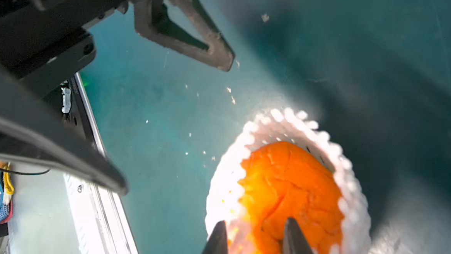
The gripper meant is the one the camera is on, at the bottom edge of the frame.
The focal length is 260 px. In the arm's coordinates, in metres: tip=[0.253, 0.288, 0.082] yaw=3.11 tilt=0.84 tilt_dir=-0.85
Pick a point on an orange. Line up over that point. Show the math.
Orange: at (289, 186)
Spot straight below the gripper: (277, 225)
Gap right in the image ~ 0.002 m
Gap up in the image ~ 0.013 m
Image right, in the arm's axes = (cos(yaw), sin(yaw)) = (cos(3.11), sin(3.11)) = (-1.000, 0.032)
Image up, in the arm's axes = (-sin(yaw), cos(yaw)) = (-0.032, -1.000)
Move = gap right * image right + gap up * image up = 0.002 * (-1.000, 0.032) + 0.013 * (-0.032, -1.000) = (-0.002, -0.013) m
Goal = tip + move = (0.253, 0.288) + (-0.002, -0.013) = (0.251, 0.275) m
Length of the move = sqrt((-0.002)**2 + (-0.013)**2) = 0.013 m
Lined up to begin with (within 0.02 m)? 0.013 < 0.02, so yes
